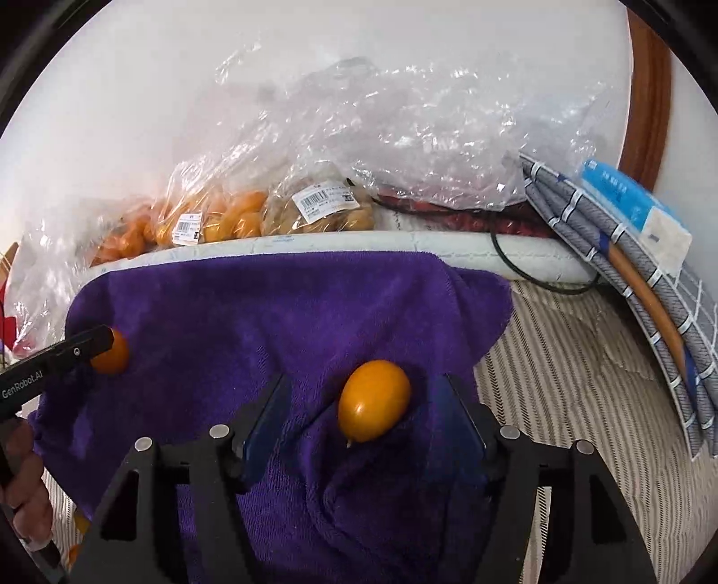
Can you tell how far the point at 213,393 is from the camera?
15.1 cm

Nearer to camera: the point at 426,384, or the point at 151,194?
the point at 426,384

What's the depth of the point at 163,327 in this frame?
18.7 cm

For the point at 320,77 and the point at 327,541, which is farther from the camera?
the point at 320,77

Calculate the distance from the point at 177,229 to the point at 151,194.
14.1 cm

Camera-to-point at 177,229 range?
26.0 cm

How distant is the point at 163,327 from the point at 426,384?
20.8 cm

